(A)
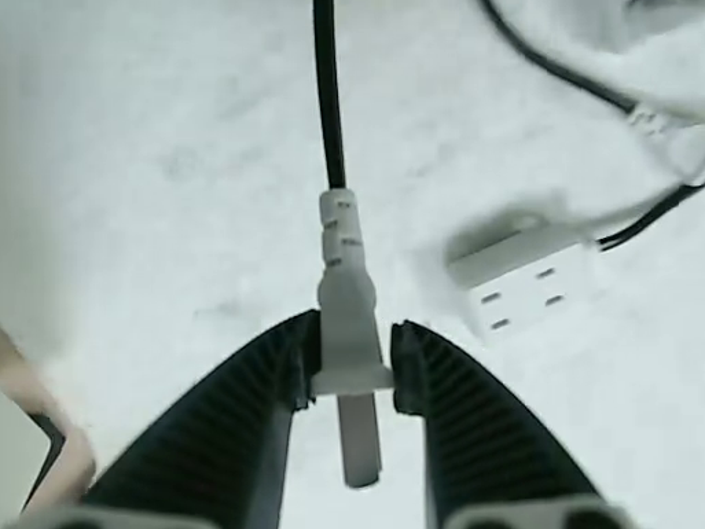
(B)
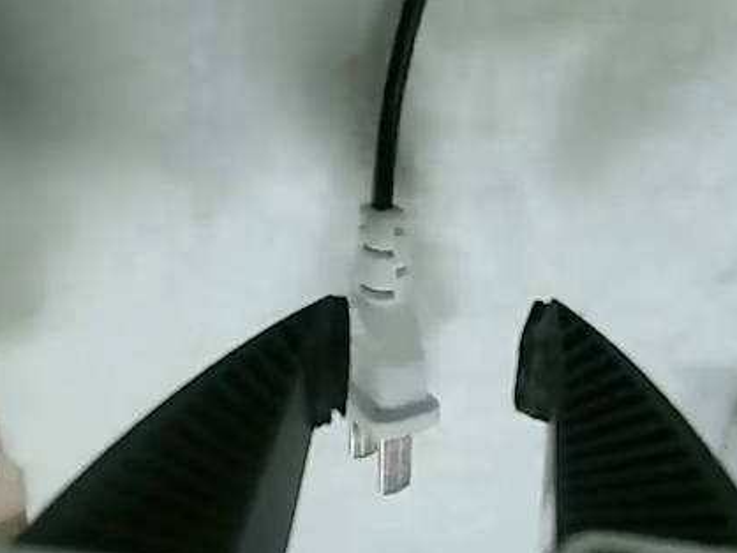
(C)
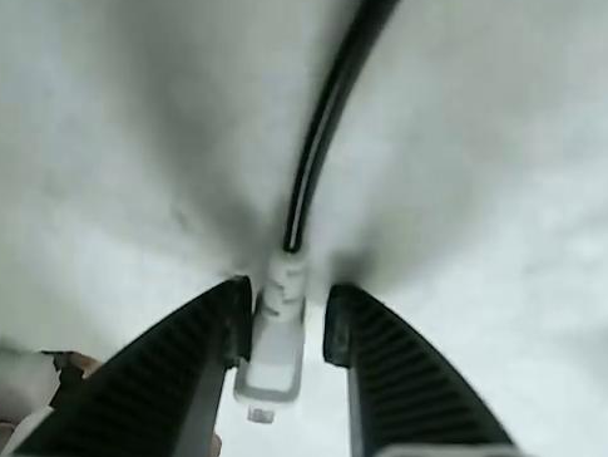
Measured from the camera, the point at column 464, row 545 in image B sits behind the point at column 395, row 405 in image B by 45 mm.
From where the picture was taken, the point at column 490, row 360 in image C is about 117 mm away.
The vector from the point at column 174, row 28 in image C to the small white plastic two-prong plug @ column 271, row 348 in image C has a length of 70 mm.
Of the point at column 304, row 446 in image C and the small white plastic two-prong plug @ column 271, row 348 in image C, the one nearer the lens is the small white plastic two-prong plug @ column 271, row 348 in image C.
